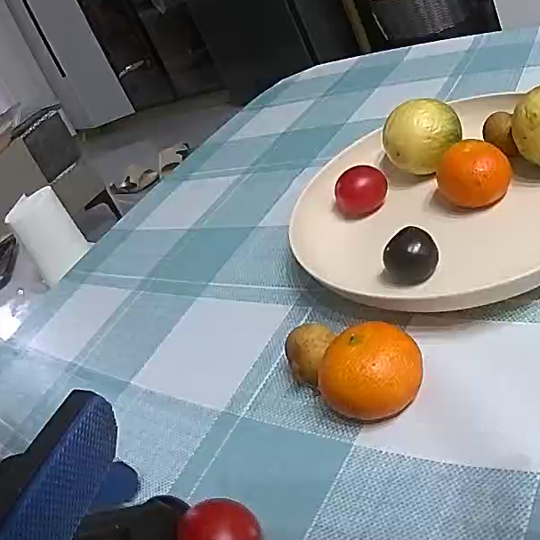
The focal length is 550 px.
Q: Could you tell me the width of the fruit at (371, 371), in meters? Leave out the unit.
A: 0.045
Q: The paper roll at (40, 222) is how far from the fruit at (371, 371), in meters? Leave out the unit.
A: 0.630
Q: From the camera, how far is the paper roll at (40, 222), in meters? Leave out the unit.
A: 0.681
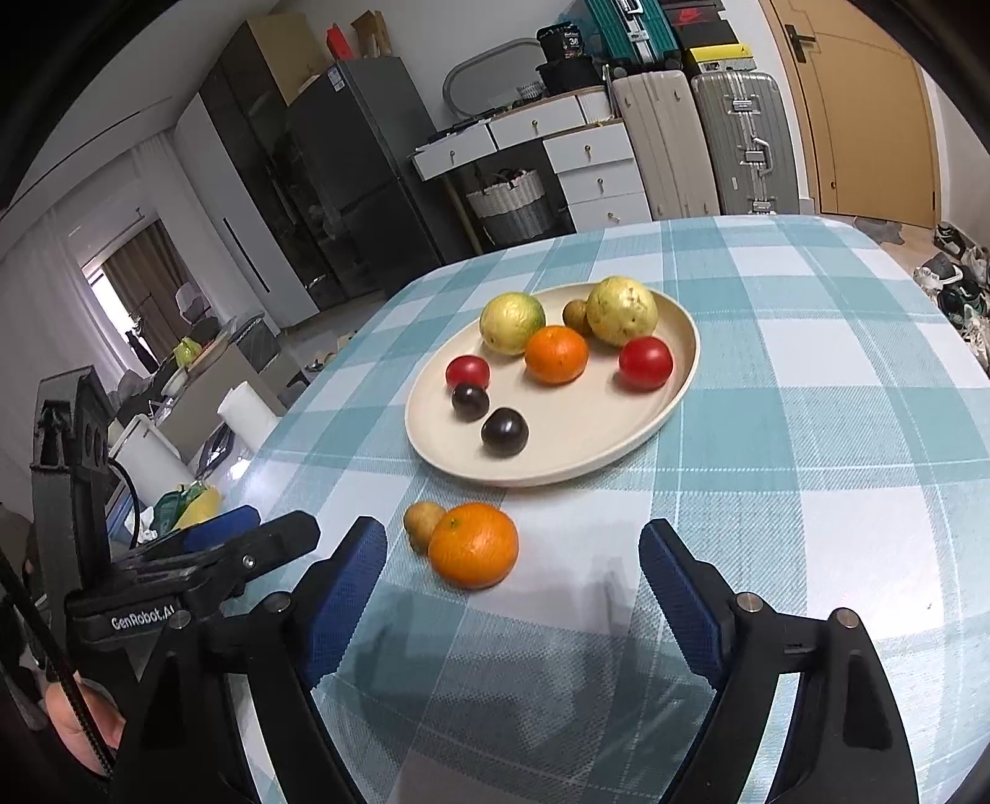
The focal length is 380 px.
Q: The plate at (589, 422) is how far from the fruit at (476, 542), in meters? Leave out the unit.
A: 0.115
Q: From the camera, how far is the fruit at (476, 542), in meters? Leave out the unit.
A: 0.181
